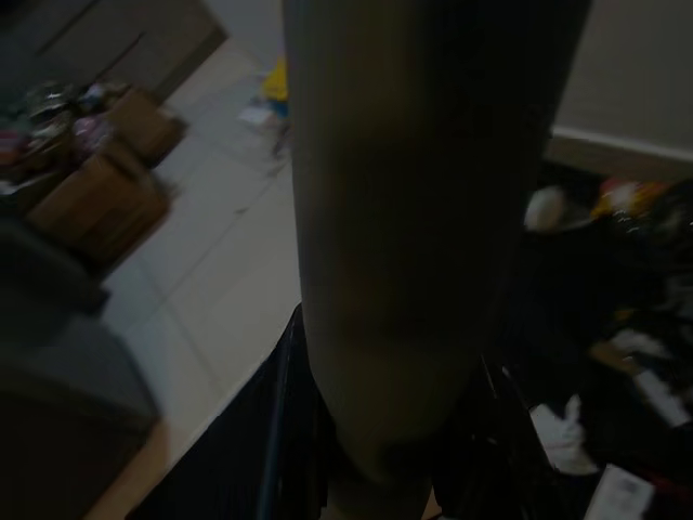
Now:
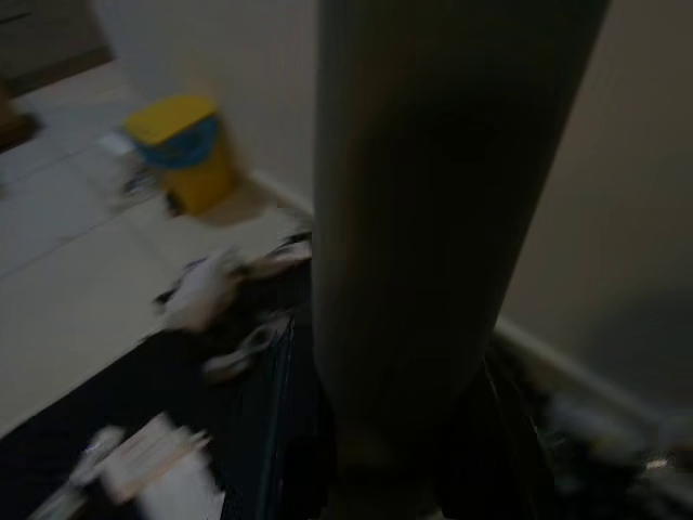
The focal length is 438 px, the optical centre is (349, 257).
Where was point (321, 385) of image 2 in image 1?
on the gripper
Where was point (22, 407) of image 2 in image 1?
[260, 350]
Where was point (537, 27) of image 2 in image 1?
on the gripper
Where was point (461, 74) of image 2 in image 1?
on the gripper
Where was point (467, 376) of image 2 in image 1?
on the gripper
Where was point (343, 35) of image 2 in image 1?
on the gripper
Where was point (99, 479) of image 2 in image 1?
hidden
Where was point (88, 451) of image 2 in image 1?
hidden
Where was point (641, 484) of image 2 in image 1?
out of view
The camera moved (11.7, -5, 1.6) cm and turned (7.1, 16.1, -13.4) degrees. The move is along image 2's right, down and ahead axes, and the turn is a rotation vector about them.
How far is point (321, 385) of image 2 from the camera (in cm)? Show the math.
Match in image 1: it moves with the camera, so can't triangulate
Estimated depth ≈ 6.7 cm
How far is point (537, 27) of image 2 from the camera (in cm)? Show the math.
Match in image 1: it moves with the camera, so can't triangulate
Estimated depth ≈ 4.5 cm
